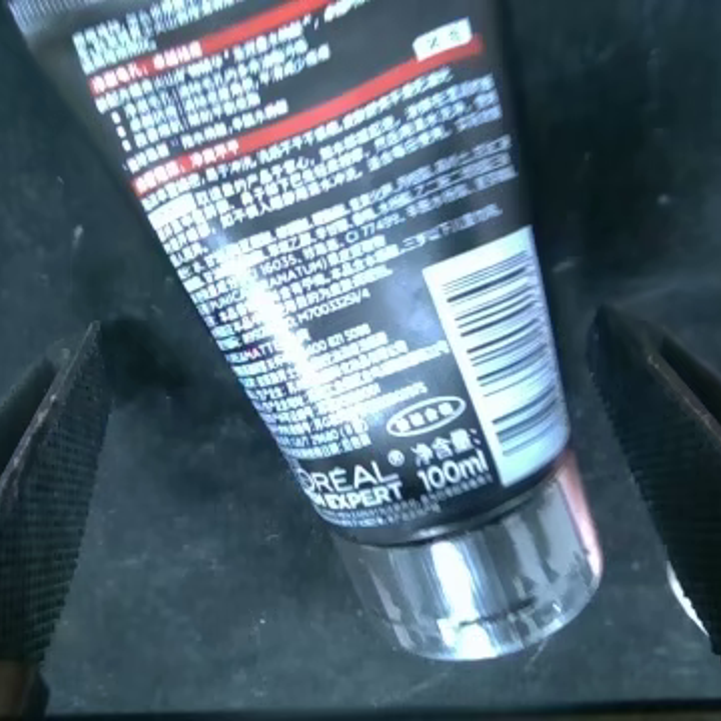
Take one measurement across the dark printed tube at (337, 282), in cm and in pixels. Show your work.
Real span ≈ 5.3 cm
Opposite edges: (221, 353), (517, 174)
Apparent span = √((517 − 221)² + (353 − 174)²) = 346 px
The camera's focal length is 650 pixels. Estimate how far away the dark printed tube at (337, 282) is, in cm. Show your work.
Depth = focal length × real span / apparent span = 650 × 5.3 / 346 = 10.0 cm
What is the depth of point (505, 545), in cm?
10.3
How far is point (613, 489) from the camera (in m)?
0.15
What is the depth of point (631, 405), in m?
0.11
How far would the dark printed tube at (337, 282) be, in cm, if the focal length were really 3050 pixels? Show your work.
Depth = focal length × real span / apparent span = 3050 × 5.3 / 346 = 46.7 cm
